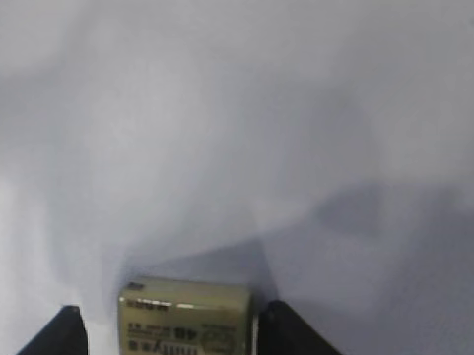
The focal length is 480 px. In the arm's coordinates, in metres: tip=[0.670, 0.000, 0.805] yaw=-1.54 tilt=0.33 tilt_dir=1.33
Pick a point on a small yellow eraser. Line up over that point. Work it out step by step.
Small yellow eraser: pixel (185, 334)
Where the gripper would land: (170, 318)
Error right in the image ≈ 0.007 m
Error up in the image ≈ 0.003 m
Image right, in the arm's axes = (cos(yaw), sin(yaw)) = (cos(-1.54), sin(-1.54)) = (0.031, -1.000)
Image up, in the arm's axes = (-sin(yaw), cos(yaw)) = (1.000, 0.031)
Move = error right · image right + error up · image up = 0.007 · (0.031, -1.000) + 0.003 · (1.000, 0.031) = (0.003, -0.007) m
Target = tip + move = (0.670, 0.000) + (0.003, -0.007) = (0.673, -0.007) m
Length of the move = √(0.003² + (-0.007)²) = 0.008 m
Already lined up (within 0.02 m)? 0.008 < 0.02, so yes
